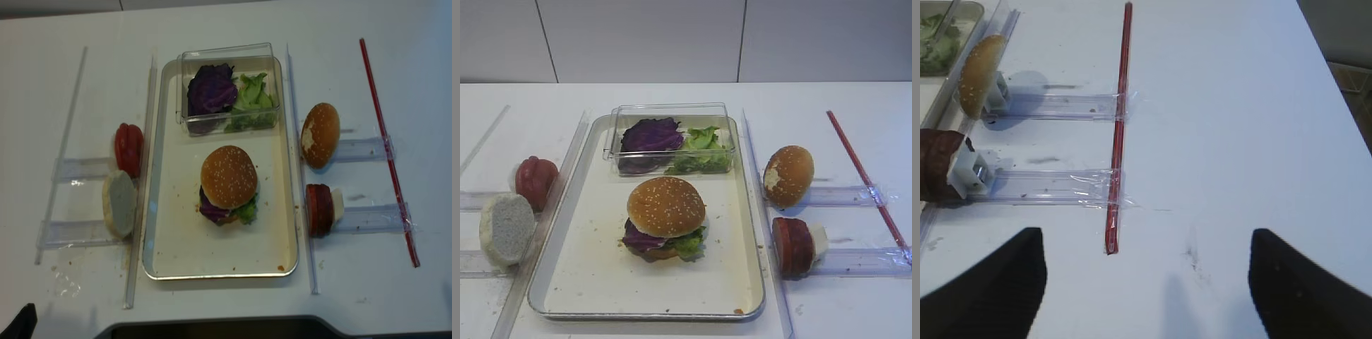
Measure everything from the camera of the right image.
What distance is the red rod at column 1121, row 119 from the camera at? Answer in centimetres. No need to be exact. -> 39 centimetres
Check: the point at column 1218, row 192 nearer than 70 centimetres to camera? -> yes
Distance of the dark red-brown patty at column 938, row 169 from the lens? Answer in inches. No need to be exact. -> 11 inches
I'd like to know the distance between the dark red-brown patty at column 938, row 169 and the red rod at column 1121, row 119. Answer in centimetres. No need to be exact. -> 19 centimetres
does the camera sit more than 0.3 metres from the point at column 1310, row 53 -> yes
